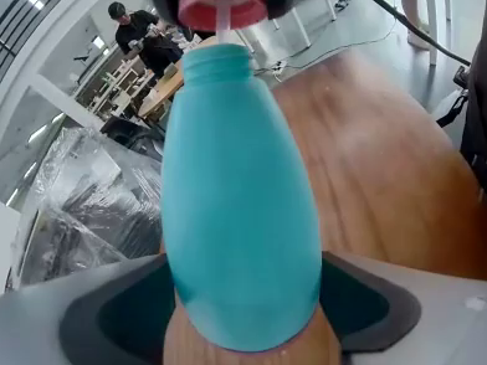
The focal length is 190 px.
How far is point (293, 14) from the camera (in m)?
1.61
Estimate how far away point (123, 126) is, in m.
1.25
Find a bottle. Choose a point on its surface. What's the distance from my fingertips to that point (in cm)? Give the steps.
Where the fingertips would meet: pixel (260, 248), depth: about 11.0 cm
Bottle: pixel (241, 236), depth: about 5.7 cm
Forward = object depth - fingertip depth = 5.7 - 11.0 = -5.3 cm
Right of the fingertips: about -1.0 cm
Down from the fingertips: about -3.0 cm
Straight-line distance = sqrt(forward^2 + right^2 + down^2) = sqrt((-5.3)^2 + (-1.0)^2 + (-3.0)^2) = 6.2 cm
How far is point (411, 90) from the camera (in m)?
0.99
